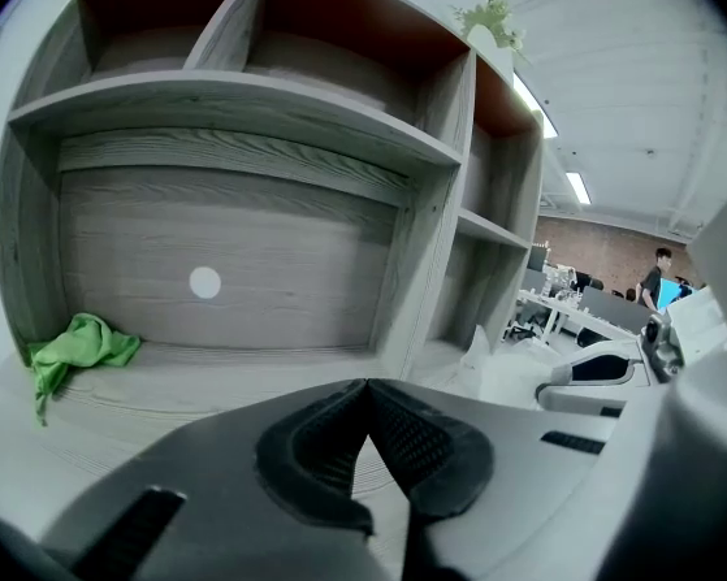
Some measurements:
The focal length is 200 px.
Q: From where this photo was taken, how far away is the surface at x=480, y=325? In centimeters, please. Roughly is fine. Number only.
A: 42
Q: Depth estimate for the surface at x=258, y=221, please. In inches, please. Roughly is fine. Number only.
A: 10
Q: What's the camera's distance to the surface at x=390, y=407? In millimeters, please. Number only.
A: 84
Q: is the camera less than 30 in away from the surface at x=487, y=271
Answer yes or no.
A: Yes
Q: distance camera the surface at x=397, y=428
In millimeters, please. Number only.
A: 76
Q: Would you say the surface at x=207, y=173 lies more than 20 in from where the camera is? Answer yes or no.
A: No
